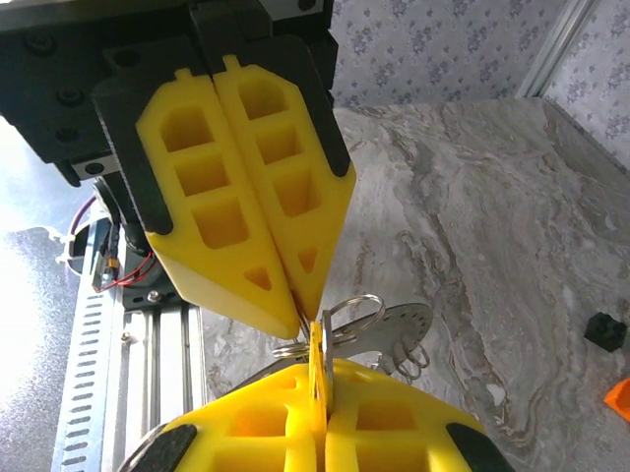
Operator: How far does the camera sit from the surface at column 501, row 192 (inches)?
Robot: Approximately 23.4 inches
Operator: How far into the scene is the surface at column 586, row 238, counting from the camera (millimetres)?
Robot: Approximately 548 millimetres
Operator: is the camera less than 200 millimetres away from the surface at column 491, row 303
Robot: No
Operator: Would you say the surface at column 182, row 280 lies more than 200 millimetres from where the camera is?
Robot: No
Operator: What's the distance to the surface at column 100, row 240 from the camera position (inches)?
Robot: Approximately 18.8 inches
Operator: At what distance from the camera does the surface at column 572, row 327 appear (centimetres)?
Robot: Approximately 45.3 centimetres
